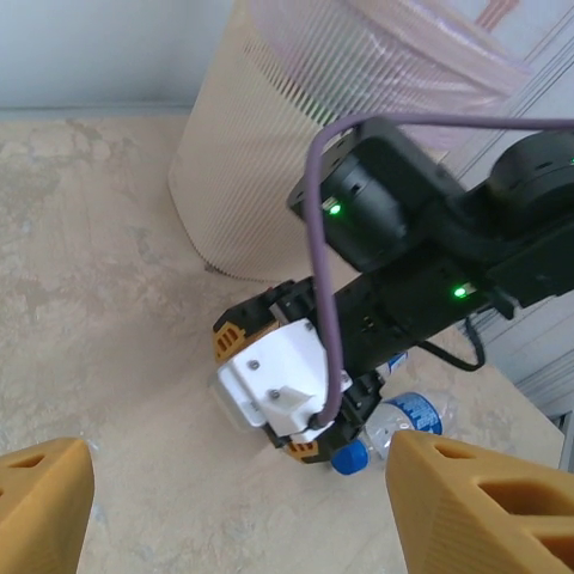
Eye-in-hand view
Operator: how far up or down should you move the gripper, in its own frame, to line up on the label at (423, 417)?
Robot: down by 0.226 meters
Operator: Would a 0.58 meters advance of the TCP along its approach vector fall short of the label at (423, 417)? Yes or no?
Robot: no
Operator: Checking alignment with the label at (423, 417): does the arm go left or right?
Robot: right
